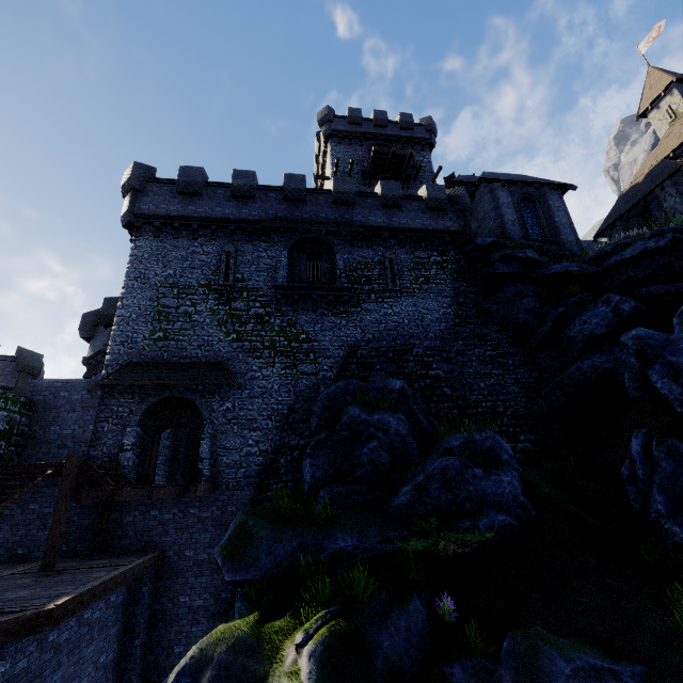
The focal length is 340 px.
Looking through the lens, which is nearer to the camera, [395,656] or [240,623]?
[395,656]

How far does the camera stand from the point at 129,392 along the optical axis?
15.6 metres

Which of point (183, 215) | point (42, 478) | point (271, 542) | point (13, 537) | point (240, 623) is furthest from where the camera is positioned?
point (183, 215)

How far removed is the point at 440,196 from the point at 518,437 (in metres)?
15.0

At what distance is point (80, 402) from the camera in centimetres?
1506

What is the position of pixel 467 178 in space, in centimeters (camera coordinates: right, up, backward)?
(1072, 1380, -2895)

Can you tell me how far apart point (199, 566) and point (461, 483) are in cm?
1062

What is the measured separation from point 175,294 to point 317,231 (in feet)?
27.4

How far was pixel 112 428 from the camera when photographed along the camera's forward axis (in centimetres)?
1495

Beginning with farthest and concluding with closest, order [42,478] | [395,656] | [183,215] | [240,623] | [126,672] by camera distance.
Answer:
[183,215]
[126,672]
[42,478]
[240,623]
[395,656]

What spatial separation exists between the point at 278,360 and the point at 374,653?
12138 mm

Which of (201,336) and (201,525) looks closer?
(201,525)

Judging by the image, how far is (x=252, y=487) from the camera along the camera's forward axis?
14789 mm

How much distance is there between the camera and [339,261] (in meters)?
19.7

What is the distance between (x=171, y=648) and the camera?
485 inches

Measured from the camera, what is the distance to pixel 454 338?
18.9 metres

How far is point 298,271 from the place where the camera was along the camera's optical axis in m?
19.7

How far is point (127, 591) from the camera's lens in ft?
38.7

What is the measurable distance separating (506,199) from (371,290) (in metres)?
12.4

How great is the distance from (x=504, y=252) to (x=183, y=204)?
732 inches

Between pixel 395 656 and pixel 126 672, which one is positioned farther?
pixel 126 672

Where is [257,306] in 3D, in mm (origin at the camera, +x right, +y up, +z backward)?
(-4442, 1839, -18109)

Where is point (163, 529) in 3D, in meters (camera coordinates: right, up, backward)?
(-7.11, -7.54, -13.67)
